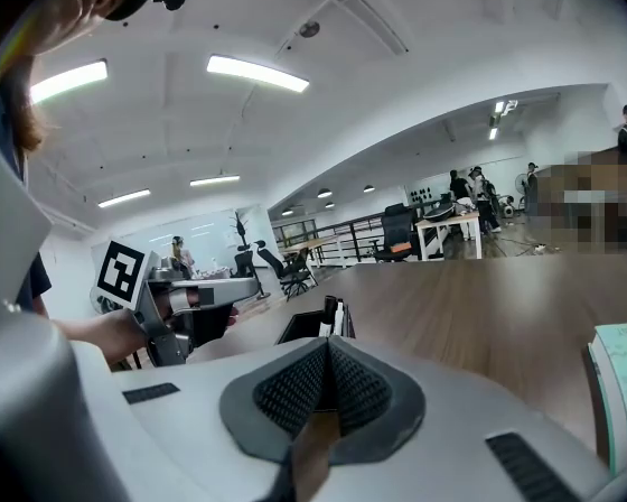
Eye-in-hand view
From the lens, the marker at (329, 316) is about 216 mm away.
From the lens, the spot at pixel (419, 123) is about 1781 mm away.
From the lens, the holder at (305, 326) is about 241 mm away.
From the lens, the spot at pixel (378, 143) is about 2363 mm away.
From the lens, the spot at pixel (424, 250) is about 1983 mm away.
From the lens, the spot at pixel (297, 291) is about 2894 mm away.
